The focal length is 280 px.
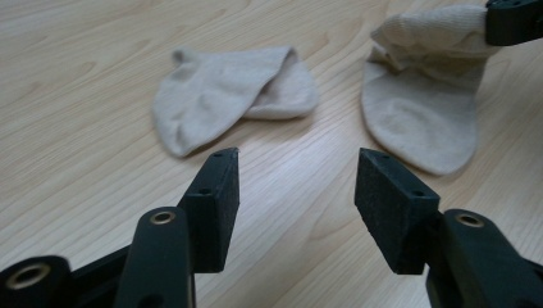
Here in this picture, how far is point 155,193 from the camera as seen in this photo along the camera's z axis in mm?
162

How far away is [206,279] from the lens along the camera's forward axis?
136 millimetres

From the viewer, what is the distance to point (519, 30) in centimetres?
14.2

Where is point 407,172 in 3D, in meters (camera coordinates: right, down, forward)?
(0.042, 0.006, 0.084)

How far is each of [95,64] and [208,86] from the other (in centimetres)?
11.1

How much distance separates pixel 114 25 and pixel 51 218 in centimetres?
19.4

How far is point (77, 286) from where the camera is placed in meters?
0.06

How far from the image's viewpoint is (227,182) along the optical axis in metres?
0.09

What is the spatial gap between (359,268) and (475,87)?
0.577ft

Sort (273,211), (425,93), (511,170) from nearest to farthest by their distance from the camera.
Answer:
(273,211) → (511,170) → (425,93)

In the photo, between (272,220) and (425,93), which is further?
(425,93)

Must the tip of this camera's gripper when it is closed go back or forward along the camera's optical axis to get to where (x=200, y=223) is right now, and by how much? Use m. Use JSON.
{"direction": "back", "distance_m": 0.038}

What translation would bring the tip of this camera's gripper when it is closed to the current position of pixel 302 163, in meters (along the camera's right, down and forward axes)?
(0.010, 0.000, 0.064)

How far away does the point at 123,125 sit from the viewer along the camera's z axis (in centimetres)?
19.1

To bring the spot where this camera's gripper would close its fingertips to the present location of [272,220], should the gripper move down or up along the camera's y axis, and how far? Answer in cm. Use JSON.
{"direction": "down", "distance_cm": 3.0}

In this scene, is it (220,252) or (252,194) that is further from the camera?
(252,194)

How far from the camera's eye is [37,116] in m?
0.19

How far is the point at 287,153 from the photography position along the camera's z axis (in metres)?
0.18

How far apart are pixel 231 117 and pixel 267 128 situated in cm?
2.9

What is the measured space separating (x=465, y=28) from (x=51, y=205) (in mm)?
258

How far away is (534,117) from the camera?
20.7 cm

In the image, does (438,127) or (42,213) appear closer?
(42,213)

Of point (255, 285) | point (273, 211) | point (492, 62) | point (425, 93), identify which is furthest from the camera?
point (492, 62)

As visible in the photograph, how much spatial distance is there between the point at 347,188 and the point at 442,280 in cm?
10.3

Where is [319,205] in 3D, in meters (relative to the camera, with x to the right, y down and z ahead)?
(0.028, 0.030, 0.160)

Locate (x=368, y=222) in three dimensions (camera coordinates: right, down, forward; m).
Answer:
(0.034, 0.024, 0.095)

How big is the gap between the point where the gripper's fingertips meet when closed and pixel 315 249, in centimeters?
5.7
